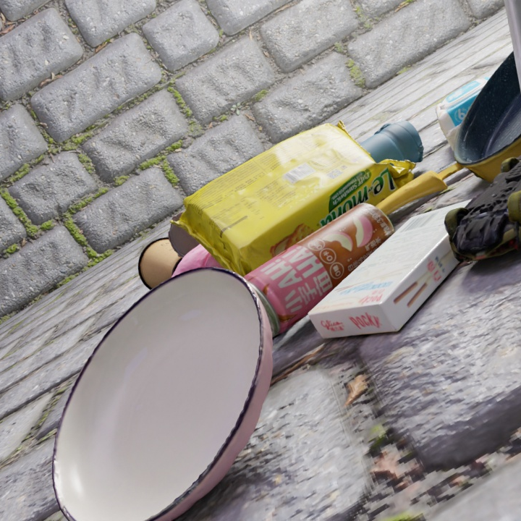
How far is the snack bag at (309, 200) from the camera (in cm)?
74.3
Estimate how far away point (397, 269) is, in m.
0.52
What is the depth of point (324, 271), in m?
0.56
